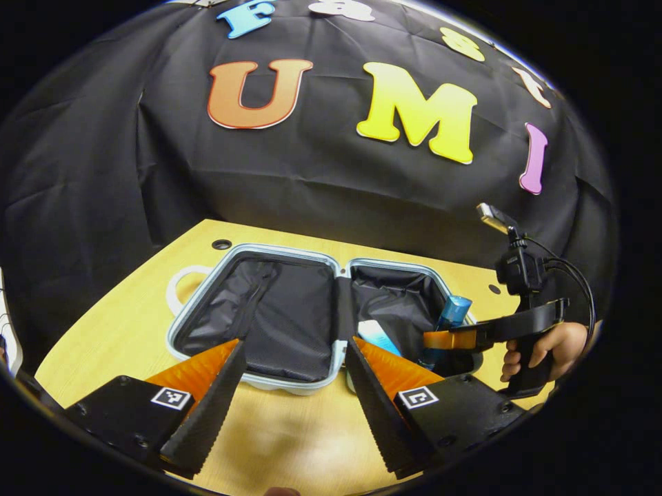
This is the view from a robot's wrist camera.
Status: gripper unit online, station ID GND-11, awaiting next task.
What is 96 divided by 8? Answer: 12
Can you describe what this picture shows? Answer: An open case with a black lining sits on a light wooden table while a hand at the right holds a gripper over it, with colorful letters on a dark backdrop behind.
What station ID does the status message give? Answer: The station ID is GND-11.
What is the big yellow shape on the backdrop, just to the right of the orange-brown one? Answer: The letter M
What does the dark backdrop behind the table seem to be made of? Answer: Black fabric
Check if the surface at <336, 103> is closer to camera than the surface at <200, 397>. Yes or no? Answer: no
